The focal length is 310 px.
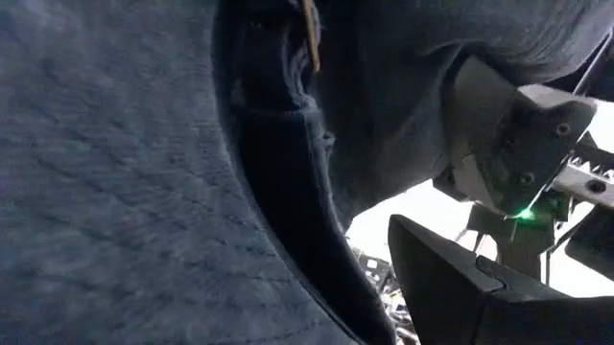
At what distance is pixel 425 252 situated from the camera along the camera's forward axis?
81 mm

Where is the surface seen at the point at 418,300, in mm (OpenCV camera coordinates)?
(29, 34, 83)

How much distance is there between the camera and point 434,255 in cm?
7.7

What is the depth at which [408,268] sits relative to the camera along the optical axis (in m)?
0.088

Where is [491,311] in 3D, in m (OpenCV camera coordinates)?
(0.036, 0.028, 0.062)

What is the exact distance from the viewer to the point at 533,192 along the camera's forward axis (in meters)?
0.143

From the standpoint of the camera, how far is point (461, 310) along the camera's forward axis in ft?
0.225

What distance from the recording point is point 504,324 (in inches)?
2.32

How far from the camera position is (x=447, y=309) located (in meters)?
0.073

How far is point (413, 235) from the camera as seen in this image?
0.282 ft

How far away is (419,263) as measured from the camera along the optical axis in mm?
83
